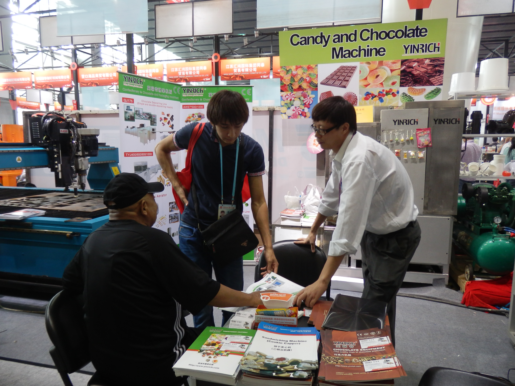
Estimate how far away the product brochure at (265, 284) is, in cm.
166.7
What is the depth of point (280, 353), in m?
1.22
